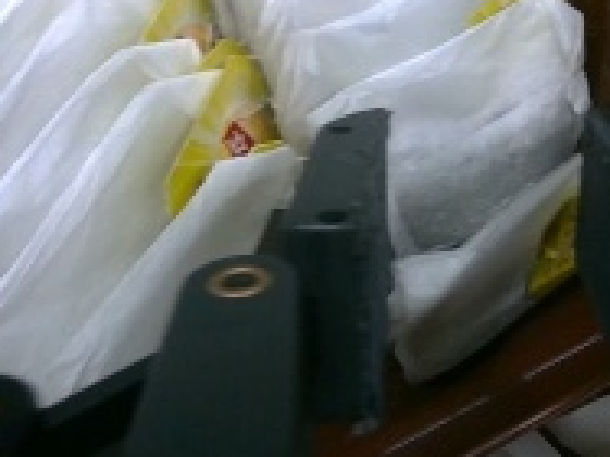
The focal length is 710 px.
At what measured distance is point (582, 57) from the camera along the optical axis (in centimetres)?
12.5

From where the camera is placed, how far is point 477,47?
0.376ft

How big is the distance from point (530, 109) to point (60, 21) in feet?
0.25

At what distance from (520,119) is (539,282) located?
0.03m

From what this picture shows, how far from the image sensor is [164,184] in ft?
0.36

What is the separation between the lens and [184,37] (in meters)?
0.12

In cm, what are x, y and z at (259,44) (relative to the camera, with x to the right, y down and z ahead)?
(-0.7, -3.0, 11.6)

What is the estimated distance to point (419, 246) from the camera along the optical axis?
0.403ft

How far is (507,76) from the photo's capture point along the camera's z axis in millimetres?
118

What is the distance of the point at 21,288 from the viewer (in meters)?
0.10

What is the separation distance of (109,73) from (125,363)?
0.138ft

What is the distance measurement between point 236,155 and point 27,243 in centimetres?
3.2

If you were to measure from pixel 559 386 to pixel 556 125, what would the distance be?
55 mm

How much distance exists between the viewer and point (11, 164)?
10.6cm

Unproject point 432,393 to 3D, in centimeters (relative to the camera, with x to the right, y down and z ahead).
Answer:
(2.0, 2.6, 11.0)

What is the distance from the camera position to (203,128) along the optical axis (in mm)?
114

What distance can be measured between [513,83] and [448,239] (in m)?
0.03

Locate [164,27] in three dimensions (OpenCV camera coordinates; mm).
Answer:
(-22, -32, 118)
